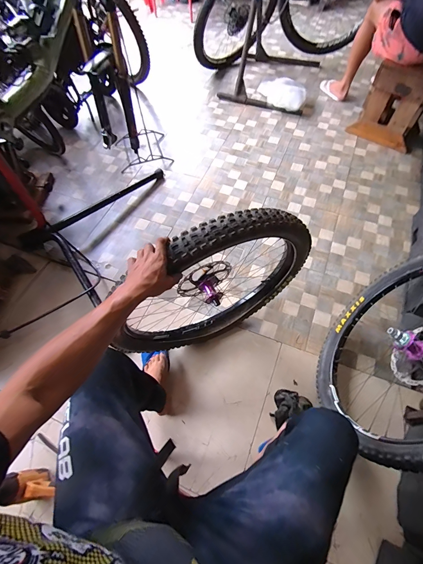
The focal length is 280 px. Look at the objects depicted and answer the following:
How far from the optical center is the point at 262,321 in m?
1.219

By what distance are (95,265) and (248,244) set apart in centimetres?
76.2

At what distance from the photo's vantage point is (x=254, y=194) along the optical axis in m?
1.601

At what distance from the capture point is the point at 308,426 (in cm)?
56.6

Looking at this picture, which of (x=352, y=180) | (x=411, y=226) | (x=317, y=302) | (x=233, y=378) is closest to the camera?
(x=233, y=378)

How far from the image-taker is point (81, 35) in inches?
43.65

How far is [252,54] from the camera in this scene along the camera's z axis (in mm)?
2198

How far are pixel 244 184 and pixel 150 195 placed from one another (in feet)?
1.770

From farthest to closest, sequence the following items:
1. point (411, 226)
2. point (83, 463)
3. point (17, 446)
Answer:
1. point (411, 226)
2. point (83, 463)
3. point (17, 446)

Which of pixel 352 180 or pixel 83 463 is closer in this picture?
pixel 83 463

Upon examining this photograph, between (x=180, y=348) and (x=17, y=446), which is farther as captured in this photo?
(x=180, y=348)

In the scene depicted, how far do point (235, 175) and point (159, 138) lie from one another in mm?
595

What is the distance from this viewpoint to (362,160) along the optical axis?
170.2cm

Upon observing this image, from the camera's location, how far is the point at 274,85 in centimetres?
199.9

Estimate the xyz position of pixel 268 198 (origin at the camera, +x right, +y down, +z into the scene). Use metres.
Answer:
(0.318, -0.465, 1.573)

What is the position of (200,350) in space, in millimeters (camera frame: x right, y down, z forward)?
(-46, 281, 1171)

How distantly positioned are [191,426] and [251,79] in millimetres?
2364

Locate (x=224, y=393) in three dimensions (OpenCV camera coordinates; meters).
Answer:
(0.049, 0.428, 1.087)

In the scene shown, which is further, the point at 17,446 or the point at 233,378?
the point at 233,378

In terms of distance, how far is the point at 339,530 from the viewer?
88.0 cm

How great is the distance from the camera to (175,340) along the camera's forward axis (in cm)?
111.2

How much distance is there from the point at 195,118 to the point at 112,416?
1.970 m

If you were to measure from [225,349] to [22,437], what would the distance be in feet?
2.902
